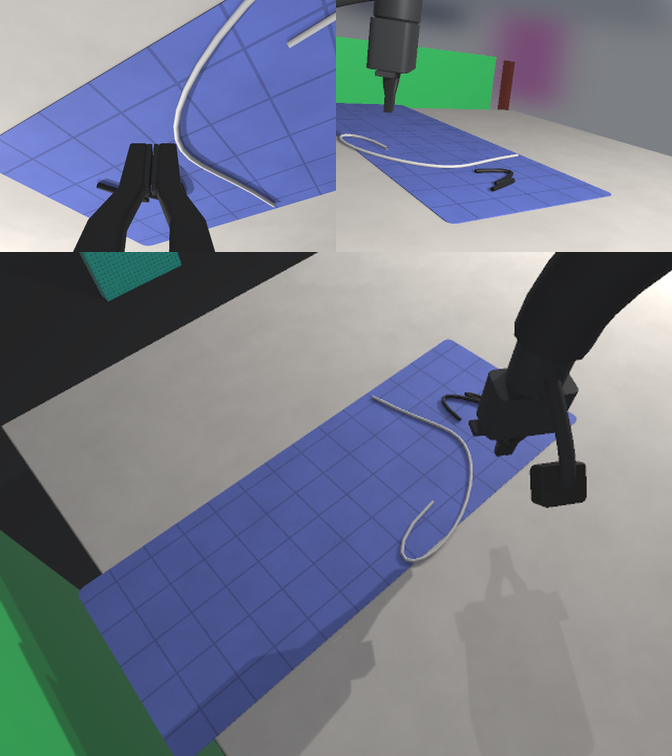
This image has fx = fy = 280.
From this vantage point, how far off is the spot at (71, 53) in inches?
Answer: 6.9
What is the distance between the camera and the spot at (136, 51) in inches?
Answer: 6.8
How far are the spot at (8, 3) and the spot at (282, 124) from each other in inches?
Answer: 8.0
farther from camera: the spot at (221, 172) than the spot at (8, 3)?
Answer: yes
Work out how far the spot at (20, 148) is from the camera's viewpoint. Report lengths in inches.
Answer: 9.4
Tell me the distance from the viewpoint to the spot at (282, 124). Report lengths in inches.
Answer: 8.7
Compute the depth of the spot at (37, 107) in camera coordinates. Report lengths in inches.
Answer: 8.2
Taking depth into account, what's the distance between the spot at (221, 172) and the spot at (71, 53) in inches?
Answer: 6.8
